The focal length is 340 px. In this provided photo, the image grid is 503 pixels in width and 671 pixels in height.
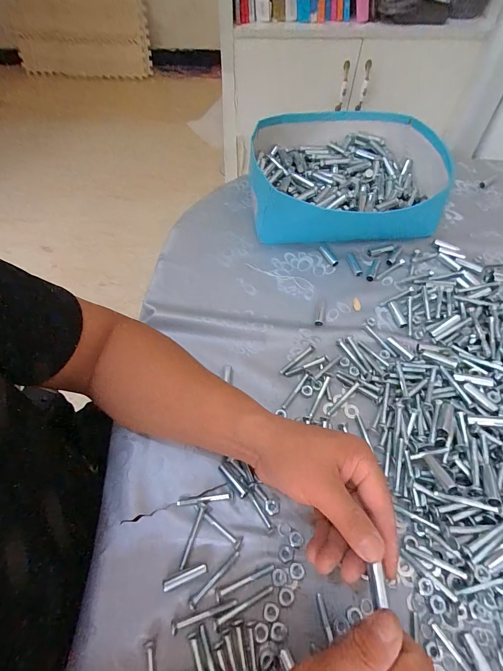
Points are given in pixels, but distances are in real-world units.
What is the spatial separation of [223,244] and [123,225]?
1326 millimetres

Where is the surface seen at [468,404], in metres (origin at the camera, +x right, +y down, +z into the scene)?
(0.241, 0.077, 0.381)

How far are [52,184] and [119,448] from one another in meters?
1.914

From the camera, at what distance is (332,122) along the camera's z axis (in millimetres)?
586

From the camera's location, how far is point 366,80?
1.010 meters

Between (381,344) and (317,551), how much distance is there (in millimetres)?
257

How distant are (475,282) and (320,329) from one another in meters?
0.239

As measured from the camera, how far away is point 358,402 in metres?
0.398

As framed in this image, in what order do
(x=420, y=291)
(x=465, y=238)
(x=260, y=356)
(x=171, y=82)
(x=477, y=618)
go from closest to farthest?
(x=477, y=618) → (x=260, y=356) → (x=420, y=291) → (x=465, y=238) → (x=171, y=82)

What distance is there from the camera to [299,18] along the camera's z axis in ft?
3.181

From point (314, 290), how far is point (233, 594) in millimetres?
363

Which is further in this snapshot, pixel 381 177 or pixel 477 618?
pixel 381 177

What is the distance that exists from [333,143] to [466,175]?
10.17 inches

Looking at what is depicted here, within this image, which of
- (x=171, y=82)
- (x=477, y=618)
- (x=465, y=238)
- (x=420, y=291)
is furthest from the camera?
(x=171, y=82)

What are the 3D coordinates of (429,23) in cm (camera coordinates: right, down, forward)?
(48.6, -85.1, 93.5)

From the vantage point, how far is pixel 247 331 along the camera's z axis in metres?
0.441

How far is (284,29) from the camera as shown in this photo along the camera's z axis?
3.042 feet

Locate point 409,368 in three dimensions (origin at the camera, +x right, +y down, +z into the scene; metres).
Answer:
(0.189, 0.040, 0.412)

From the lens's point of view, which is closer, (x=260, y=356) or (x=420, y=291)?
(x=260, y=356)

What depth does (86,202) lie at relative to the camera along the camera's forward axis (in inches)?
70.66

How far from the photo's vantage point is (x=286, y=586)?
302 mm

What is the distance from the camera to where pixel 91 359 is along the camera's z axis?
0.338 metres
